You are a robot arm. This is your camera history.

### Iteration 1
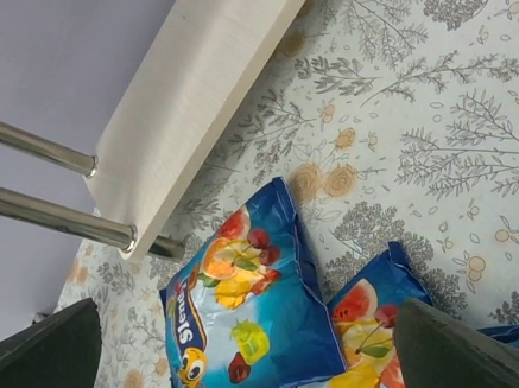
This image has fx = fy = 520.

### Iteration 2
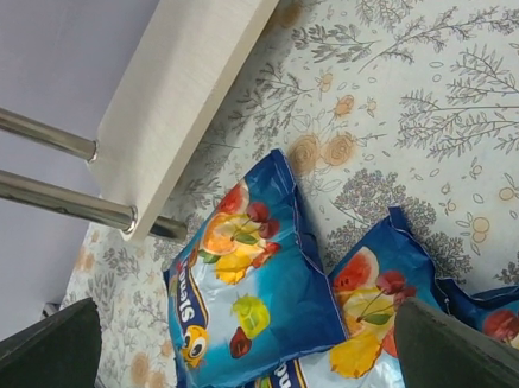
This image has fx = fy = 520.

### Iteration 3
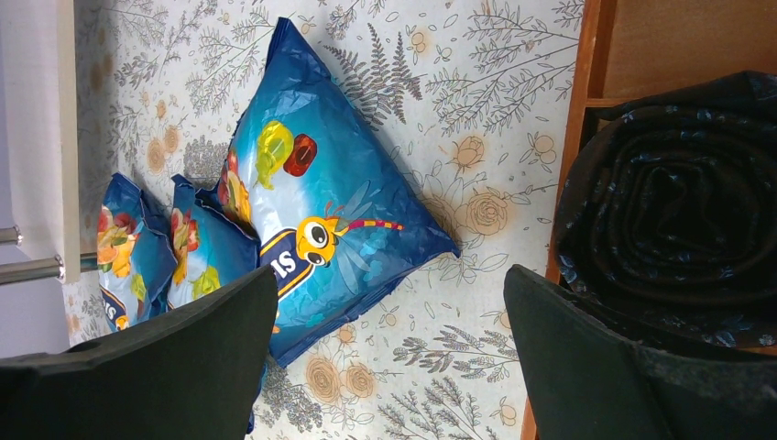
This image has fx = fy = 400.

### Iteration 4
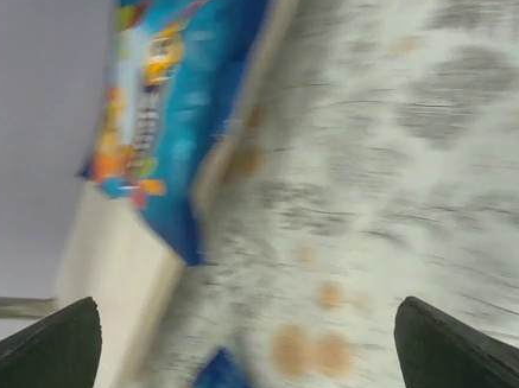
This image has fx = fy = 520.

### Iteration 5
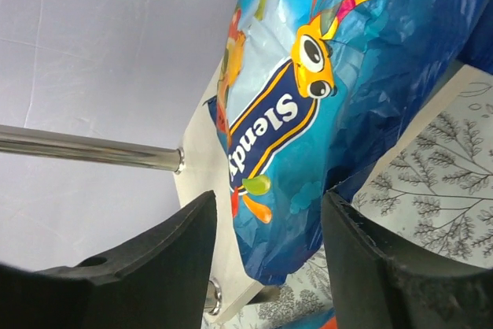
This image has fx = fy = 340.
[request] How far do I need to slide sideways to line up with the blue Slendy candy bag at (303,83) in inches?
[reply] Right 0.6 inches
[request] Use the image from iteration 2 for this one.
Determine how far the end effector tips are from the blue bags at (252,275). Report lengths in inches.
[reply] 10.3 inches
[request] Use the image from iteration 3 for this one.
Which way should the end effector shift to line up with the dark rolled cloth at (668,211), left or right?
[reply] Right
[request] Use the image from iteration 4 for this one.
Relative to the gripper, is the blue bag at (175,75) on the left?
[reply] Yes
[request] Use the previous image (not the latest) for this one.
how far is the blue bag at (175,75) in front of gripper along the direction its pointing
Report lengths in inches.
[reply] 8.2 inches
